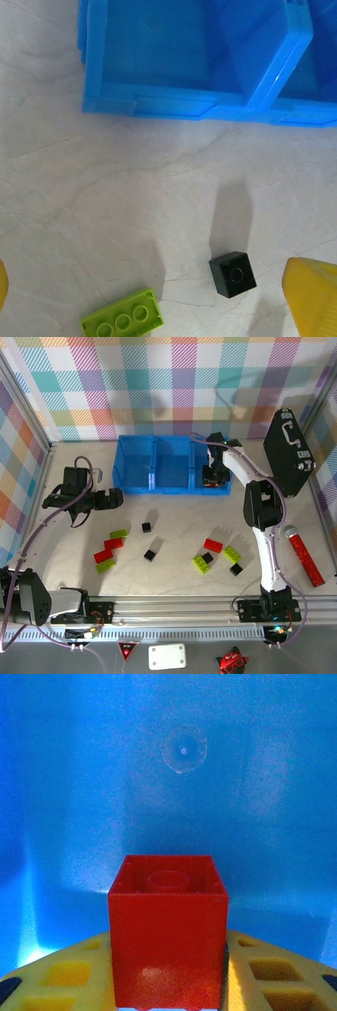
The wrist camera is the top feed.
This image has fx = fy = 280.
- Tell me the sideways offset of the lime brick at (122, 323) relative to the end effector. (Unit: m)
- Looks like 0.016 m to the left.
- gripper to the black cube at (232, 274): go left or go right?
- Right!
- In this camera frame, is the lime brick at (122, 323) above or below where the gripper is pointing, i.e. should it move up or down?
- That's a move down.
